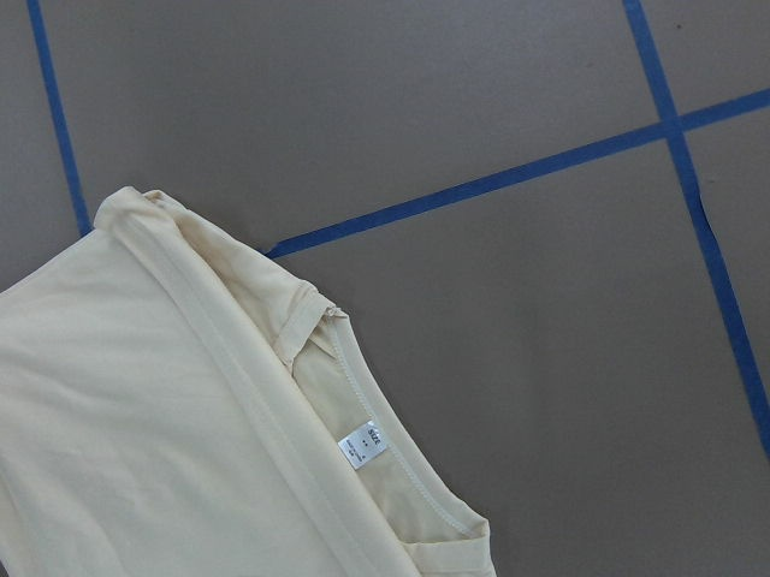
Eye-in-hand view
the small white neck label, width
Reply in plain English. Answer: About 1.0 inches across.
